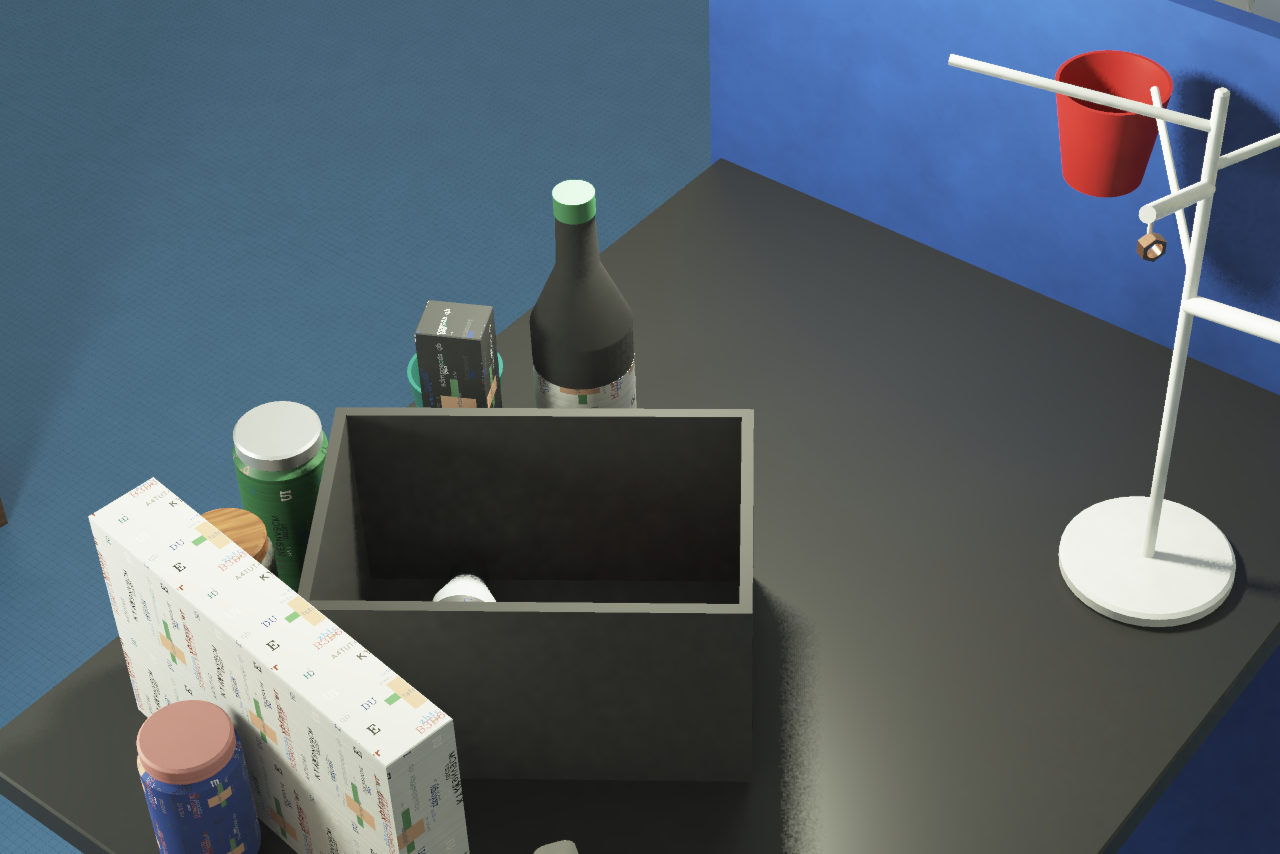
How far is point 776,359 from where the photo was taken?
1.977 metres

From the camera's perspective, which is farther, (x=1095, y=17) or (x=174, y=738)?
(x=1095, y=17)

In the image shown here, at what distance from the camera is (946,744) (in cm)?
166.0

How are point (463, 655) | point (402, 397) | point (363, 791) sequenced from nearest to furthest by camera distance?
point (363, 791) < point (463, 655) < point (402, 397)

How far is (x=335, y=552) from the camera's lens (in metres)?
1.644

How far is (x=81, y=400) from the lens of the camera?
3.216 metres

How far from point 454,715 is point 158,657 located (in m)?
0.208

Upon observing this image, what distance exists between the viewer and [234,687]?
5.026 feet

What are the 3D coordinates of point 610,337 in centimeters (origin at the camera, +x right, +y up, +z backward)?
(-2.1, 6.5, -170.6)

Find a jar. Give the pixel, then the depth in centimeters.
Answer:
(281, 476), 170.8 centimeters

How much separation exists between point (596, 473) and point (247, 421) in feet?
0.852

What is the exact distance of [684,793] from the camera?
1.634 m

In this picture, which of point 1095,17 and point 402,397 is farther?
point 402,397

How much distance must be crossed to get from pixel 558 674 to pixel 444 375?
265mm

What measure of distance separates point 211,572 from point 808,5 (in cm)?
78.9

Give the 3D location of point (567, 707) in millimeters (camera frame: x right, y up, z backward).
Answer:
(-49, -190, -1595)

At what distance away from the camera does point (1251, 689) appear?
2.139 metres

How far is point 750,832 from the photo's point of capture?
1.607 meters
